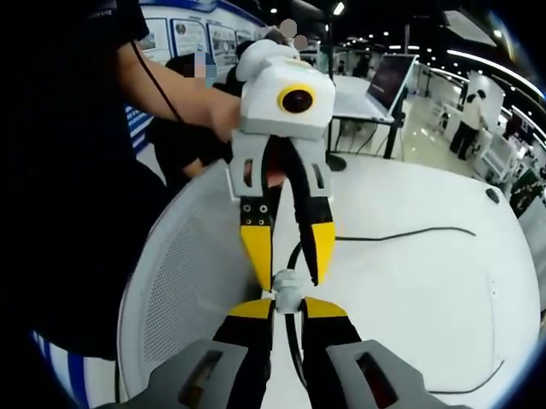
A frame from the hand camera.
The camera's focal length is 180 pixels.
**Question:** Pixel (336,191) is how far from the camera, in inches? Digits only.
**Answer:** 17.4

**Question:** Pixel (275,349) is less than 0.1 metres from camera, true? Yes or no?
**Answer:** no

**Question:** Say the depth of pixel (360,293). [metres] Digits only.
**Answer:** 0.268

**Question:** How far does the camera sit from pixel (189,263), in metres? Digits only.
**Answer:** 0.232

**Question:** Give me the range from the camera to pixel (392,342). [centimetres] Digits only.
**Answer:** 19.5

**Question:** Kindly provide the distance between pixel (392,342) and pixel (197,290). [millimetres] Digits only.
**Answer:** 327

